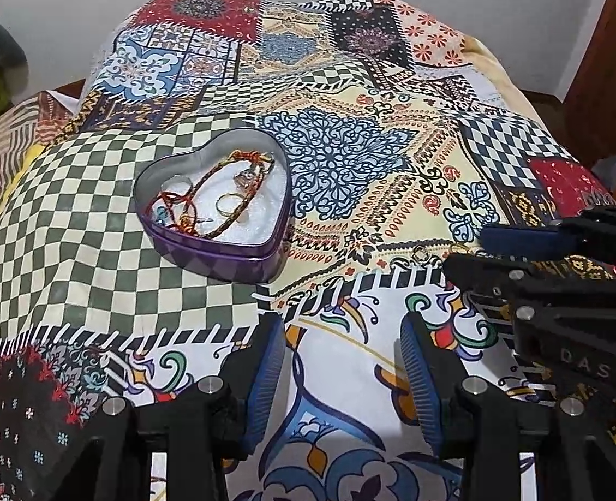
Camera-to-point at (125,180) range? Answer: 22.0 centimetres
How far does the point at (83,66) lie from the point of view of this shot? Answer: 106.4 centimetres
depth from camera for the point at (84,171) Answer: 21.3 centimetres
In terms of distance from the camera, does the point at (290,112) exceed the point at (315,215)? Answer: Yes
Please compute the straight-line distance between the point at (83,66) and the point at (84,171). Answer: 139.5 centimetres
